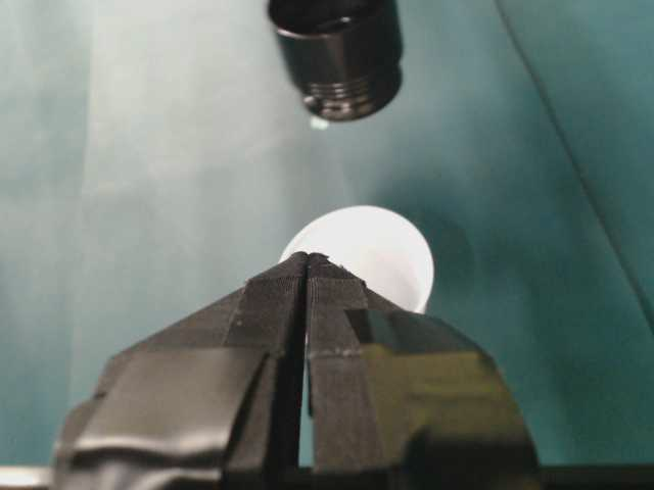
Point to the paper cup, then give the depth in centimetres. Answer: [378, 250], 34 cm
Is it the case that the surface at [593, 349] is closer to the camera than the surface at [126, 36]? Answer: Yes.
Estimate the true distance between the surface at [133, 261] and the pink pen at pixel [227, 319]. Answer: There isn't a pink pen in this view.
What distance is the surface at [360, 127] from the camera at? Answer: 45 cm.
